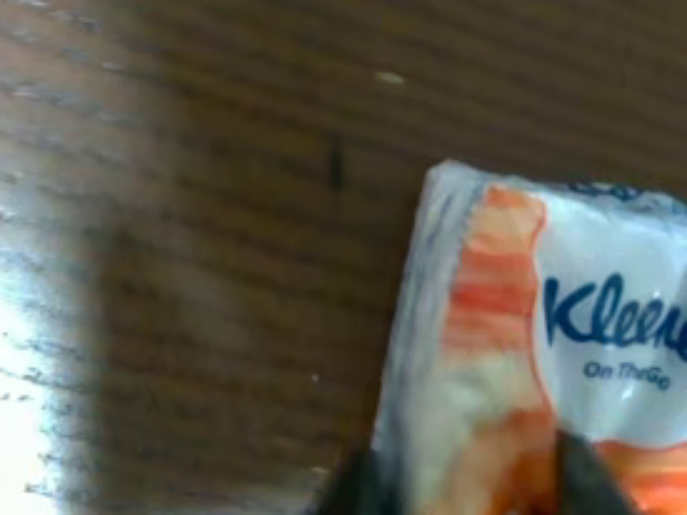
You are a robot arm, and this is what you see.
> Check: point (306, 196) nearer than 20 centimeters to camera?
Yes
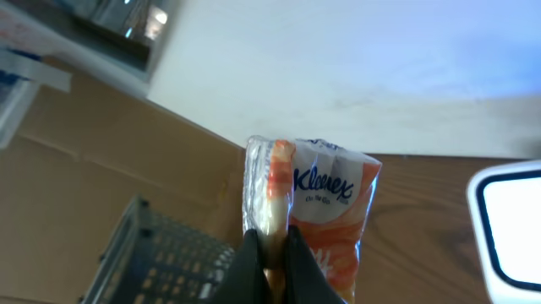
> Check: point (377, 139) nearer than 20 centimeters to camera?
No
